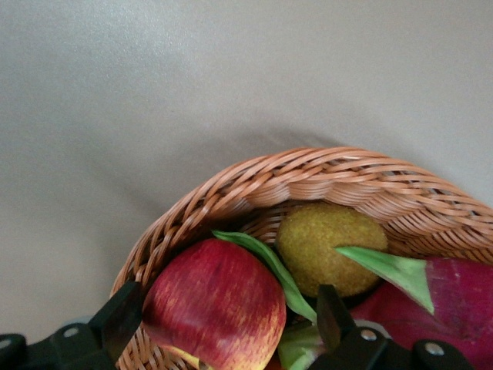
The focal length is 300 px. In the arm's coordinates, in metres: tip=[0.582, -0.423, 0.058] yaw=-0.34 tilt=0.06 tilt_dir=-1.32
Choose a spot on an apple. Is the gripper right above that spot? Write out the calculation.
Apple: at (214, 310)
Spot straight below the gripper: (230, 301)
Gap right in the picture ≈ -0.006 m
Gap up in the picture ≈ 0.013 m, after correcting for the viewing angle (in raw pixels, the point is below the landing spot)
Picture right, in the arm's axes = (cos(yaw), sin(yaw)) = (cos(-0.34), sin(-0.34)) = (0.943, -0.333)
Picture up, in the arm's axes = (-sin(yaw), cos(yaw)) = (0.333, 0.943)
Move = gap right × picture right + gap up × picture up = -0.006 × (0.943, -0.333) + 0.013 × (0.333, 0.943) = (-0.001, 0.014) m
Target = tip + move = (0.582, -0.423) + (-0.001, 0.014) = (0.581, -0.409) m
Distance to move = √((-0.001)² + 0.014²) = 0.014 m
Lined up (within 0.02 m)? 0.014 < 0.02, so yes
